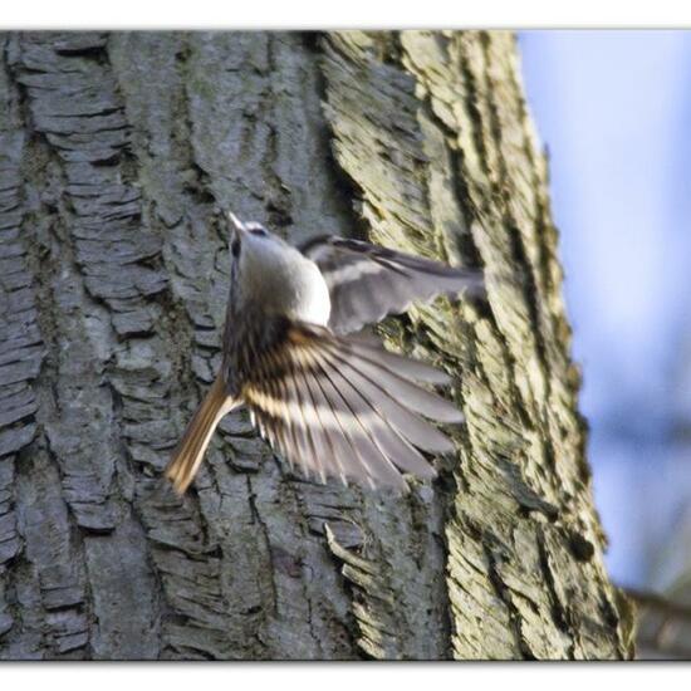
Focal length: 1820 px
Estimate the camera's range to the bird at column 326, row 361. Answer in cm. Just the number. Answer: 68.7
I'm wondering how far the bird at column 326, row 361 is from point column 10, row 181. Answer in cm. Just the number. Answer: 14.8
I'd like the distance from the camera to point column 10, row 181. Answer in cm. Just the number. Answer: 72.1
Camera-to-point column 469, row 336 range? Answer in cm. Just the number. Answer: 73.7
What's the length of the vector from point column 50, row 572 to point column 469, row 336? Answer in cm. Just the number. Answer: 19.8
